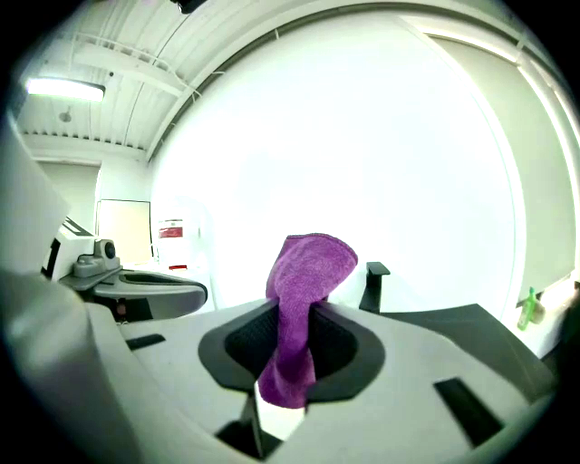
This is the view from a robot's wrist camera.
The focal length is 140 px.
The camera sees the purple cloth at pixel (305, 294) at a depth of 89 mm.
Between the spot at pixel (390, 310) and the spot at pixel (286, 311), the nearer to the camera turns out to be the spot at pixel (286, 311).
